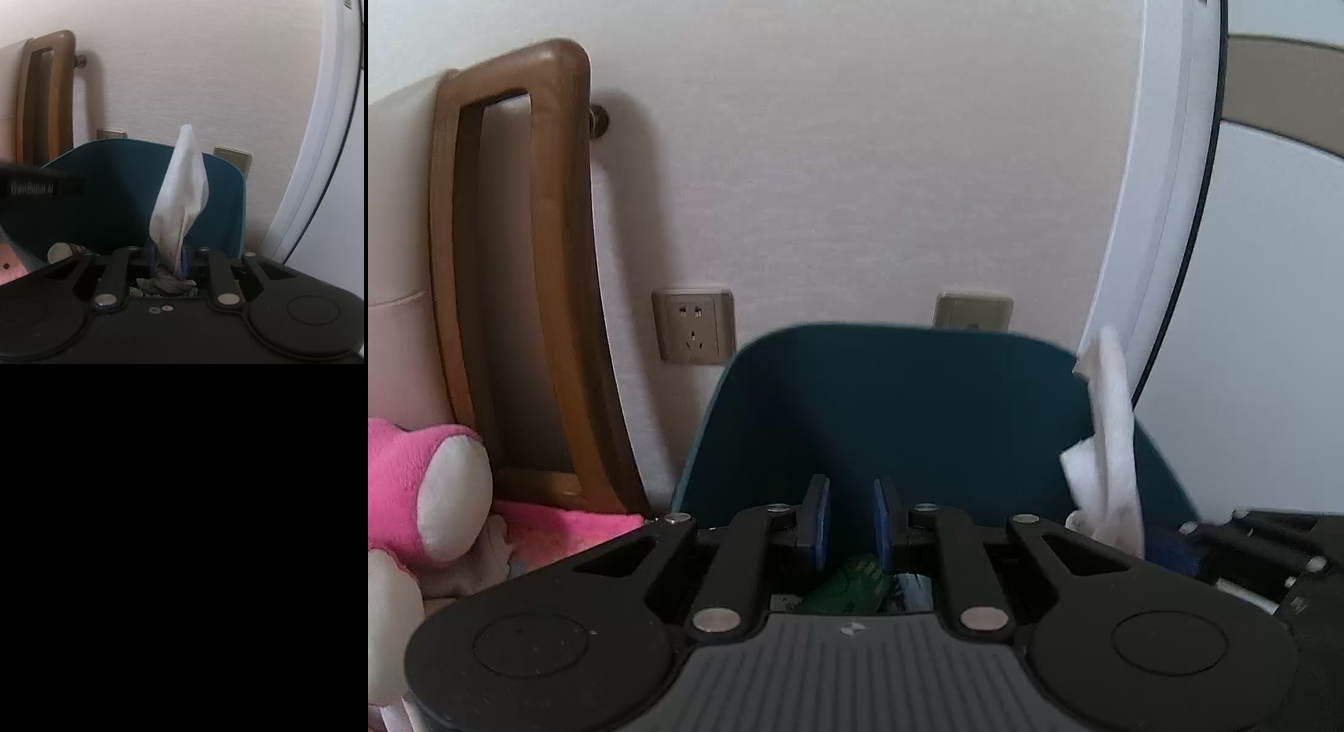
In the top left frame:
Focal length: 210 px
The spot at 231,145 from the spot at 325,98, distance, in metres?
0.234
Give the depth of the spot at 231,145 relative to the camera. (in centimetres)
44.5
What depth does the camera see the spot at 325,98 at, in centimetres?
30.2
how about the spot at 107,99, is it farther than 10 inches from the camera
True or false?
true
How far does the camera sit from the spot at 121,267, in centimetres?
7.3
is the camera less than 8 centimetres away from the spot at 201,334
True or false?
true
